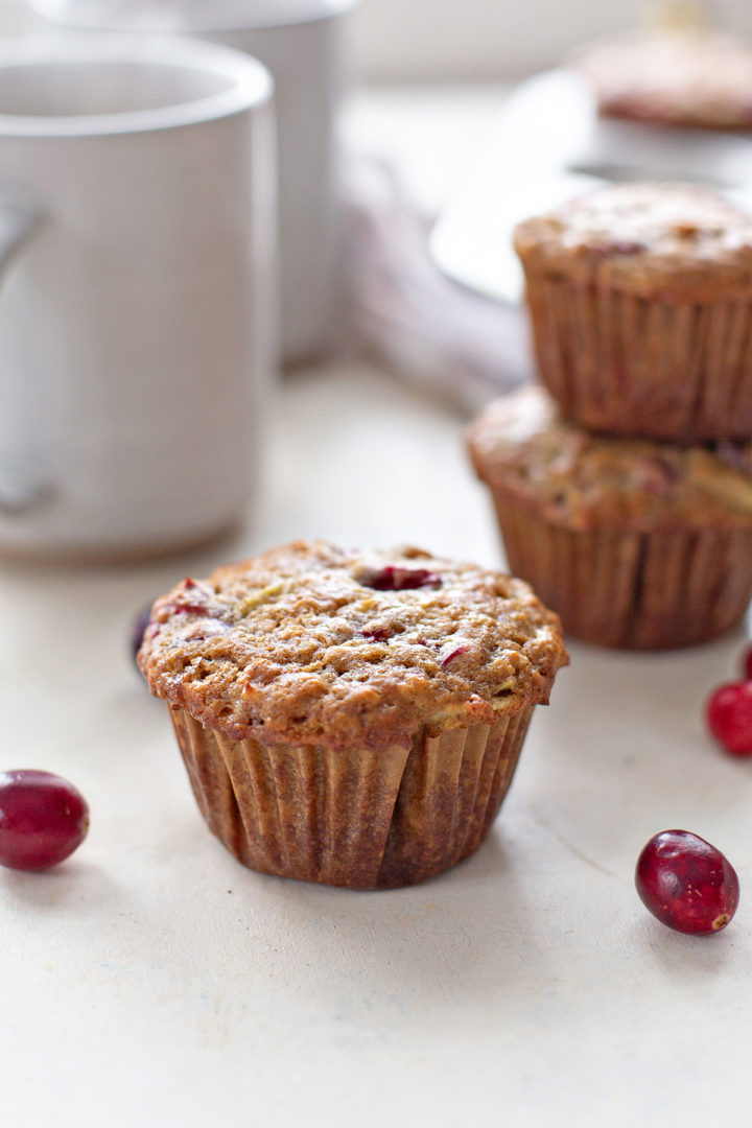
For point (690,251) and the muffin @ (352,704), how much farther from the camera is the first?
In this image, point (690,251) is behind the muffin @ (352,704) by roughly 6.6 cm.
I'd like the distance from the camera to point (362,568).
The camera depth at point (362,568) is 37.0 cm.
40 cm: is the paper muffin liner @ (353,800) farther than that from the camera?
No
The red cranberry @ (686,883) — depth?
Relative to the camera, the red cranberry @ (686,883) sits at a depth of 33.9 cm.
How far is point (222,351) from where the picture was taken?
Measured from the camera, point (222,351) is 44.0 cm away.
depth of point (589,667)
Relative to the camera, point (589,667) sits at a depth of 42.6 cm.
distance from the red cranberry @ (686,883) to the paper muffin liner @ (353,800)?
The segment joining the red cranberry @ (686,883) and the paper muffin liner @ (353,800) has a length of 5.9 cm.
